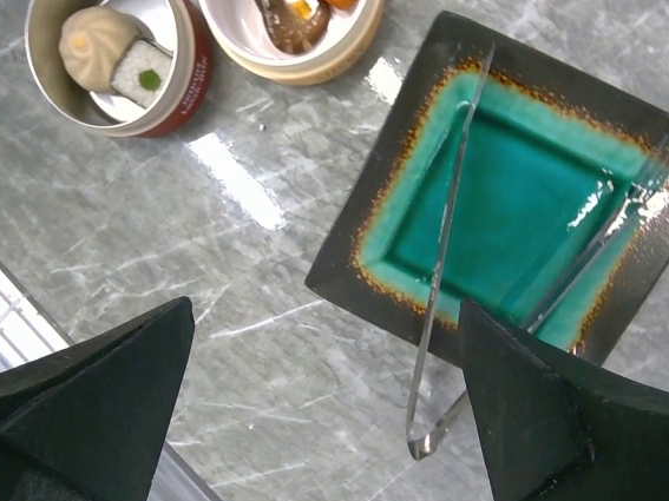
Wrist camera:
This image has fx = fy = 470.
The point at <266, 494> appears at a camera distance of 40.0 centimeters.
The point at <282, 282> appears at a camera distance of 36.5 centimeters.
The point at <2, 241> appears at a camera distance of 40.6 centimeters.
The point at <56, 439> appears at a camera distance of 8.0 centimeters.
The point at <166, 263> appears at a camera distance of 38.1 centimeters.
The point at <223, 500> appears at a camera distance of 40.9 centimeters.
